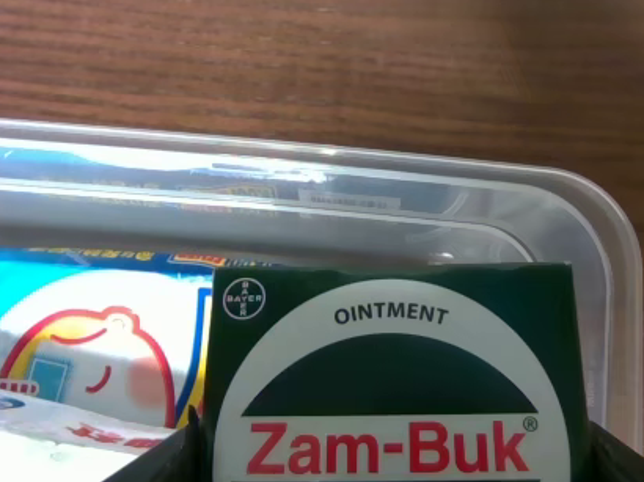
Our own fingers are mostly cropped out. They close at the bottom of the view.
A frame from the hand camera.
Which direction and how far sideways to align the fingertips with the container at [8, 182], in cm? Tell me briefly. That's 14.6 cm to the left.
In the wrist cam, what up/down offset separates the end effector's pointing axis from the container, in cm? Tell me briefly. Moving 2.4 cm up aligns it.
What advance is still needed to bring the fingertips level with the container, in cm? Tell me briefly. 11.3 cm in the pointing direction.
